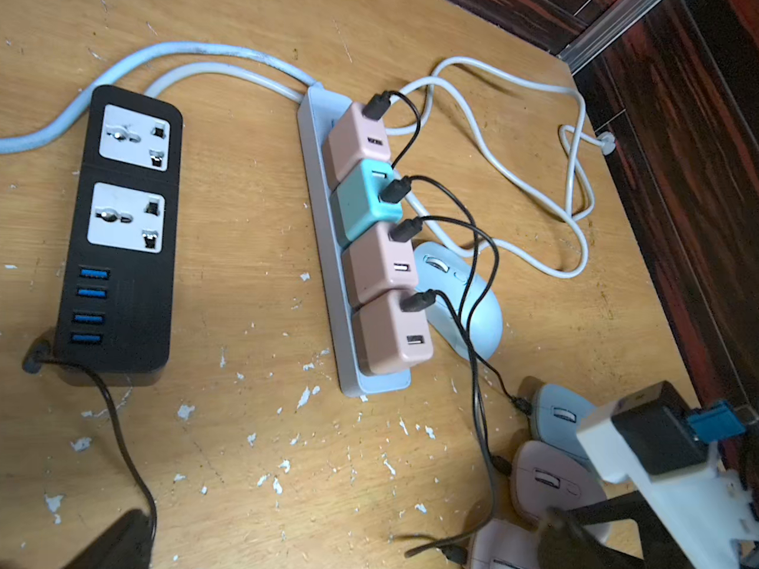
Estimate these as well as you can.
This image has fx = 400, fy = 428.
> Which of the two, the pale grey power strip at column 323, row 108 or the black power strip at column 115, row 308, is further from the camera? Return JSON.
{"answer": "pale grey power strip"}
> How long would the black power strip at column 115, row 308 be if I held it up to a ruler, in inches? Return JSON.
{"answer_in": 6.1}
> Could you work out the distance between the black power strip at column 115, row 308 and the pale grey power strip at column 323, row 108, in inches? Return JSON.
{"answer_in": 8.3}
